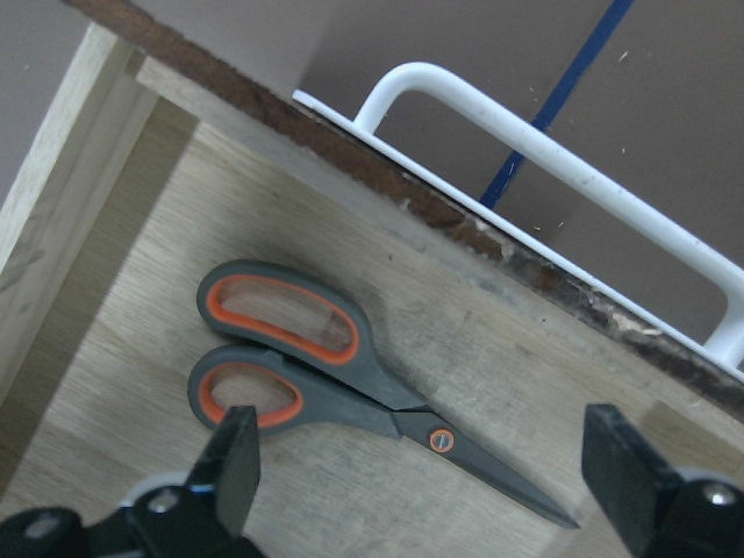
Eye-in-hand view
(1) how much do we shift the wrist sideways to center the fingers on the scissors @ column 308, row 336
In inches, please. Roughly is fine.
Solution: That's 2 inches to the left.
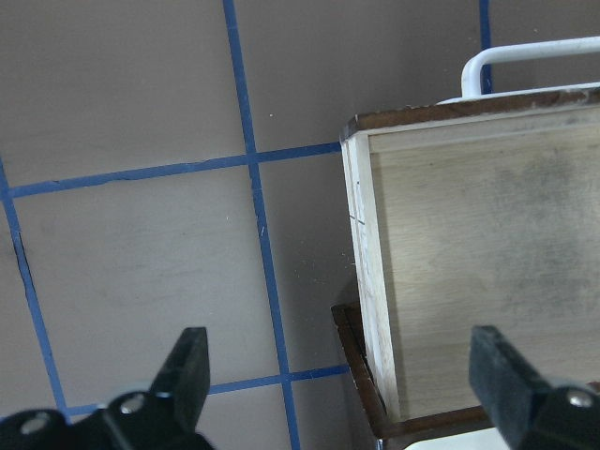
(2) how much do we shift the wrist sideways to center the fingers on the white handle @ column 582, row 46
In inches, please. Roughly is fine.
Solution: That's 7 inches to the right.
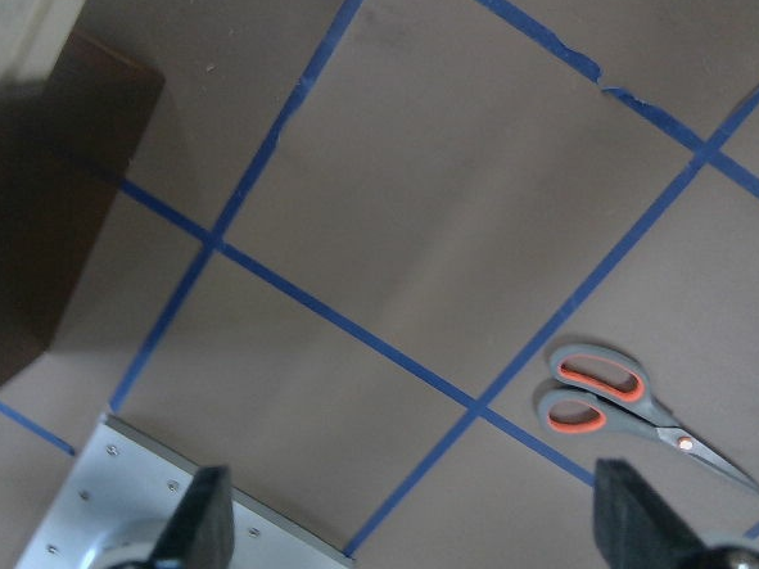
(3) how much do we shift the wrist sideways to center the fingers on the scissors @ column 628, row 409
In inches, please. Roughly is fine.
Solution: That's 7 inches to the right.
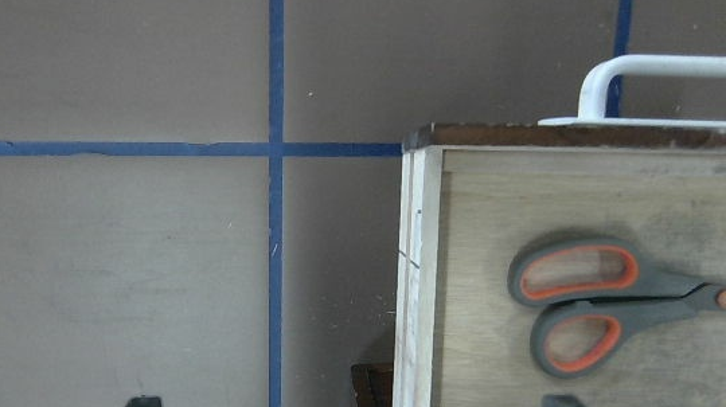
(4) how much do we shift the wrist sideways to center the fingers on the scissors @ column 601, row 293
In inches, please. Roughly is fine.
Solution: That's 6 inches to the right.
